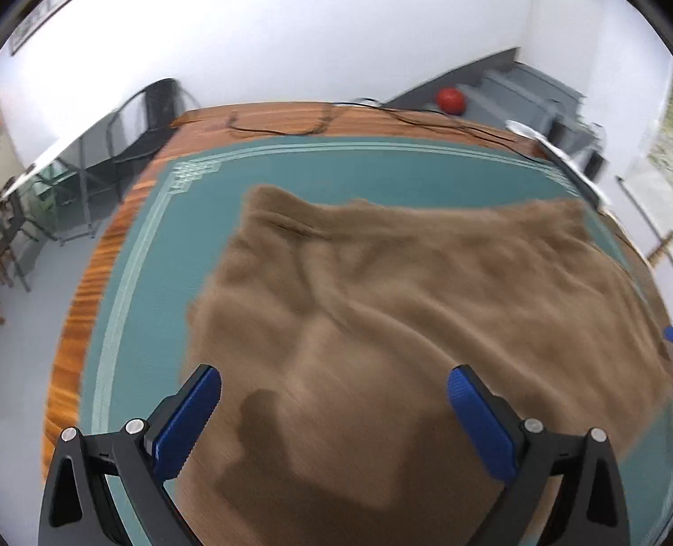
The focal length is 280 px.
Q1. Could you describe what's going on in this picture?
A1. Two gripper fingers with blue pads reach over a table where a brown piece of fabric is spread out on a green surface with a pale border. Dark cables run along the wooden edge at the back. Beyond the table are white walls, a dark metal chair, grey steps and a round red object.

Q2. Does the spot at pixel [236, 414] appear closer to the camera than the spot at pixel [410, 150] in this picture? Answer yes or no.
A2. yes

Q3. What's the camera's distance to the green mat at [129, 297] (centimeters)? Round it. Say it as you would aloud.
A3. twenty-one centimetres

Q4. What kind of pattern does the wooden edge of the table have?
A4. It has a streaky wood grain in lighter and darker brown tones.

Q5. The spot at pixel [540, 246] — depth (centimeters)? Round it. Say it as you would aloud.
A5. twenty-three centimetres

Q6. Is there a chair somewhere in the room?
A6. Yes, there is a dark metal chair in the background on the left.

